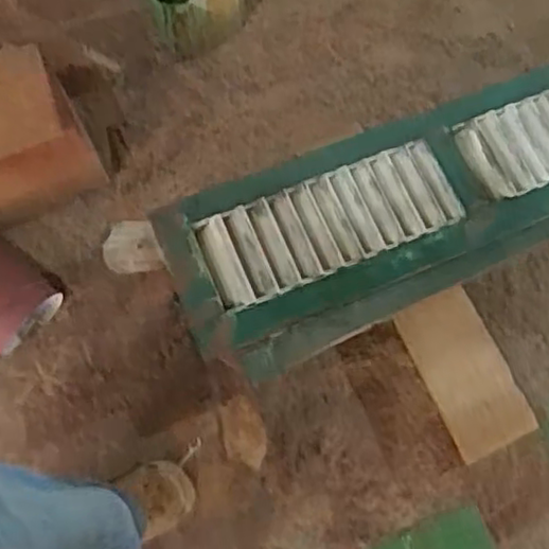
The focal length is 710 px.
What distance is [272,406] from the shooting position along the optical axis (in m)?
1.376

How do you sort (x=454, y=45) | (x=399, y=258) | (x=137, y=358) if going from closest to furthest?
(x=399, y=258), (x=137, y=358), (x=454, y=45)

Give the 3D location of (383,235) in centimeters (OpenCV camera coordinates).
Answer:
(19.7, -7.0, 128.0)

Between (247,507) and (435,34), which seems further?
(435,34)

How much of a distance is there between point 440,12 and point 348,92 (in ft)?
1.022

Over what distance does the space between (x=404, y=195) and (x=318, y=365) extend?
0.362m

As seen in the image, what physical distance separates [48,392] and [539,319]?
97.3cm

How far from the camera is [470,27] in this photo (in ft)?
5.217

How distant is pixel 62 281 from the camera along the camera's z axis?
4.711 ft

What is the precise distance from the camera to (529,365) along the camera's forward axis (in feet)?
4.460

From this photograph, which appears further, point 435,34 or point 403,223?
point 435,34

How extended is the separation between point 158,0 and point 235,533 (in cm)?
103.1

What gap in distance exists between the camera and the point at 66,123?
4.168 feet

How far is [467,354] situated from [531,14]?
827 millimetres

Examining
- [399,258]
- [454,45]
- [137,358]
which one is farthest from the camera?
[454,45]

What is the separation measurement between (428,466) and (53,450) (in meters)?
0.696

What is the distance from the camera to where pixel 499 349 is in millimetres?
1354

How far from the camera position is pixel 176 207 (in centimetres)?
130.8

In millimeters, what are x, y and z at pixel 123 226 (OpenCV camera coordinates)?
(-301, -98, 1441)

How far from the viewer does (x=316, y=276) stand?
1.263 metres

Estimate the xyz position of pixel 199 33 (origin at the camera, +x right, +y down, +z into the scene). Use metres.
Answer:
(-0.153, -0.493, 1.435)

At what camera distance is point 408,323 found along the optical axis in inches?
54.71

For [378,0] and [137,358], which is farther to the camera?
[378,0]
